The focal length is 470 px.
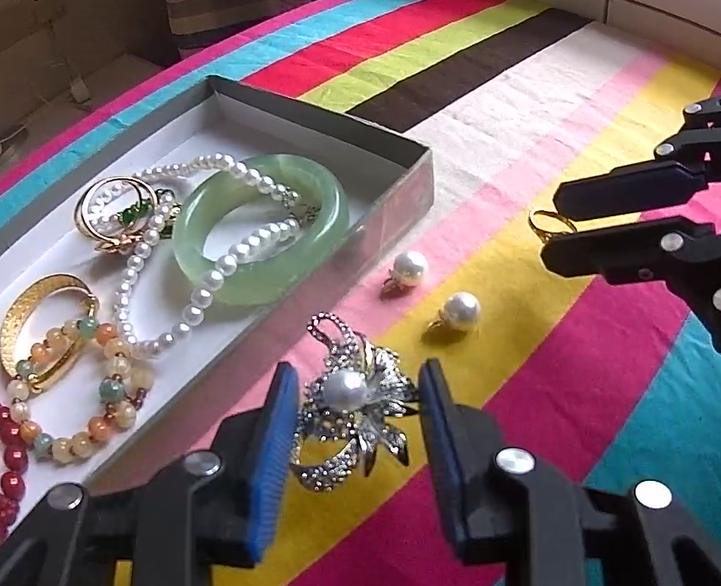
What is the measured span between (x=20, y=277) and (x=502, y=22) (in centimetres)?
40.8

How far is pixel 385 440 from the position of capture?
0.119 metres

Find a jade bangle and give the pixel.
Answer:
[265, 277]

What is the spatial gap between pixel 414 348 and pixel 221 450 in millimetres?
94

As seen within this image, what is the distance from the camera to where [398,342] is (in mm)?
169

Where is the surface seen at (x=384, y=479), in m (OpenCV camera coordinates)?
(0.007, 0.059, 0.139)

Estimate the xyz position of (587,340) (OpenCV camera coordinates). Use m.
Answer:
(0.084, 0.019, 0.158)

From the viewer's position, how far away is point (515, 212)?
20.1 centimetres

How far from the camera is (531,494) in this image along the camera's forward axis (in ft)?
0.229

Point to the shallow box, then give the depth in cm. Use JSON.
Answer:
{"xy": [399, 210], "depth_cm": 18.3}

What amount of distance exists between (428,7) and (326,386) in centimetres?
39.4

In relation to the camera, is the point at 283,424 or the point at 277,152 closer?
the point at 283,424

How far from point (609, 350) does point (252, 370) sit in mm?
129

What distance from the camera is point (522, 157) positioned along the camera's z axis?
8.80 inches

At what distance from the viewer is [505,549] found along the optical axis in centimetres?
6.8

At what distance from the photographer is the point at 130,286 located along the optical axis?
19.3cm

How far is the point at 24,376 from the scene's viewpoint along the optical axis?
16.4 centimetres

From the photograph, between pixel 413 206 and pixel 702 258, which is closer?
pixel 702 258

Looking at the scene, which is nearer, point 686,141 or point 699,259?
point 699,259

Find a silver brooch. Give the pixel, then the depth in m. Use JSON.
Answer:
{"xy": [354, 407], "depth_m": 0.117}
